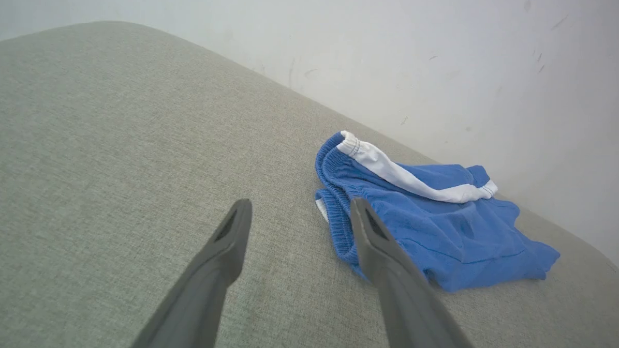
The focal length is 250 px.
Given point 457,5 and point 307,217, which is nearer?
point 307,217

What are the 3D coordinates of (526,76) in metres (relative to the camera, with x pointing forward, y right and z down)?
(0.445, 0.395, -0.178)

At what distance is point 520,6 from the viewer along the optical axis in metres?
0.386

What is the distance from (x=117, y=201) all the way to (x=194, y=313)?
0.476 feet

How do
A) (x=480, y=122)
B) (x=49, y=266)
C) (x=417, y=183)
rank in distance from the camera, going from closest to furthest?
1. (x=49, y=266)
2. (x=417, y=183)
3. (x=480, y=122)

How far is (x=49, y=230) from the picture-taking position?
0.142 meters

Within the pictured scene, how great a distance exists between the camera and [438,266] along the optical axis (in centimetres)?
18.6

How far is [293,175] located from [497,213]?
0.810 feet

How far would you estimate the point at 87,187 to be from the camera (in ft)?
0.544

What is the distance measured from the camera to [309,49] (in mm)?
505

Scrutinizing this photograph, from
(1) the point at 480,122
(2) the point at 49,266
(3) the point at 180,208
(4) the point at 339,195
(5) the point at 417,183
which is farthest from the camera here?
(1) the point at 480,122

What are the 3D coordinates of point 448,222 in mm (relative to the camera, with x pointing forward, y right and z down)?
(225, 123, 43)

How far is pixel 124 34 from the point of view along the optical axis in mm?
342

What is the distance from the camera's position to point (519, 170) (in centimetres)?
56.4

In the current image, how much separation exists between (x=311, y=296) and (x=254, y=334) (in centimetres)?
4.2

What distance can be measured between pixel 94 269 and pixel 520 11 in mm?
613

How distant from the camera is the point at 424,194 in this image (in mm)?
253

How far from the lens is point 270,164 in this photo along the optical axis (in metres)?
0.239

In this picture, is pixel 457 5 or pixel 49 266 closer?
pixel 49 266

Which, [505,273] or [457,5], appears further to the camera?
[457,5]

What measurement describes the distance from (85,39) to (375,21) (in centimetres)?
43.6

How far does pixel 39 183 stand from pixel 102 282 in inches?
3.38

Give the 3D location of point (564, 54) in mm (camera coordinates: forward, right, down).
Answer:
(409, 437, -206)
